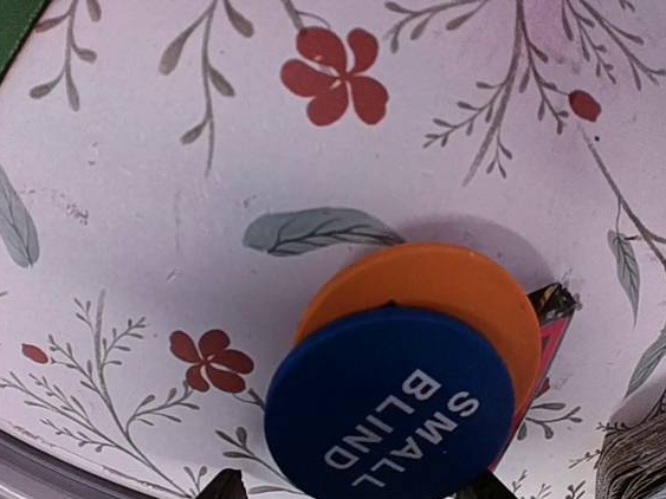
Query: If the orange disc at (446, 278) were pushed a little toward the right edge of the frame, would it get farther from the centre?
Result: yes
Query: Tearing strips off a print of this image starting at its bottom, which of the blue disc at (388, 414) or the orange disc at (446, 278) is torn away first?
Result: the blue disc
